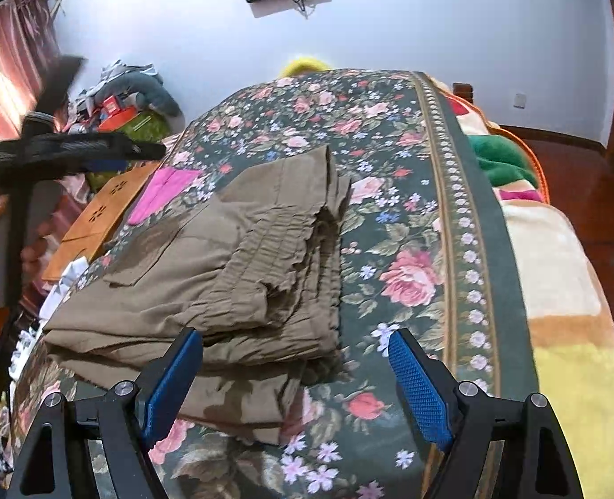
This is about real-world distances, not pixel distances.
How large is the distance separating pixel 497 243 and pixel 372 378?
15.0cm

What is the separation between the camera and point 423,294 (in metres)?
0.194

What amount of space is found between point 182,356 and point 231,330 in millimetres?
49

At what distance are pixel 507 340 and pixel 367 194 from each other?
9.31 inches

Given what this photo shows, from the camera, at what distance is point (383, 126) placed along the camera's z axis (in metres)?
0.455

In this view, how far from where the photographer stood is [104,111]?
1206 mm

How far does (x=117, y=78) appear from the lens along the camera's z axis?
45.51 inches

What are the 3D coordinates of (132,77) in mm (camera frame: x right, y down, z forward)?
(-1050, -1086, 1190)

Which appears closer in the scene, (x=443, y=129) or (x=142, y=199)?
(x=443, y=129)

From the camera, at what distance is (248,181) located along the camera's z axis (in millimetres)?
330

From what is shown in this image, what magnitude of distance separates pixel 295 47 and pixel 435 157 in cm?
132.7

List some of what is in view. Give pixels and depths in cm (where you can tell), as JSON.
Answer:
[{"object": "bedspread", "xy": [400, 216], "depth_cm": 27.6}, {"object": "pants", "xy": [231, 270]}]

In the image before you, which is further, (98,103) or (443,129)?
(98,103)

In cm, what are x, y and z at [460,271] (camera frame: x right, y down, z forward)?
(12.1, 1.6, 19.2)

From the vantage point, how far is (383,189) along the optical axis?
0.323 metres

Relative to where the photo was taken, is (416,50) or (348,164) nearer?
(348,164)

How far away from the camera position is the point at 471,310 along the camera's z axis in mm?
165

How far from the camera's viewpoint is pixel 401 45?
109.1 cm
